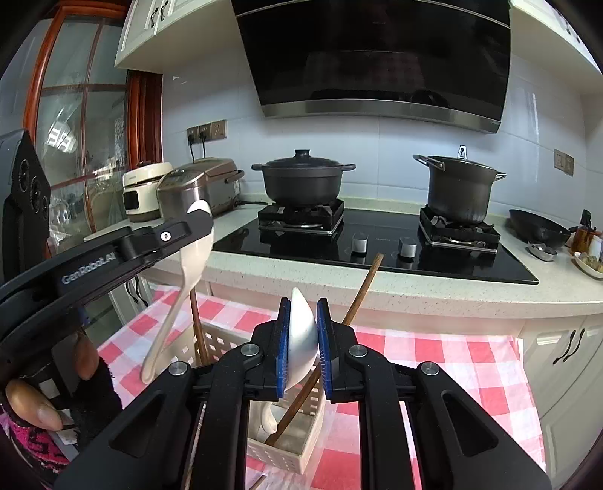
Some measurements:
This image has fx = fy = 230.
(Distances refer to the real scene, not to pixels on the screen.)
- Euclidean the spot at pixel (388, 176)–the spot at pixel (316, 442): 34.1 inches
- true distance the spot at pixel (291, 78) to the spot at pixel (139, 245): 31.7 inches
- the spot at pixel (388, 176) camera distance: 32.7 inches
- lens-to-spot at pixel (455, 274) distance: 15.3 inches
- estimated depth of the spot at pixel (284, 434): 8.2 inches
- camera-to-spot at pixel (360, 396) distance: 2.5 inches
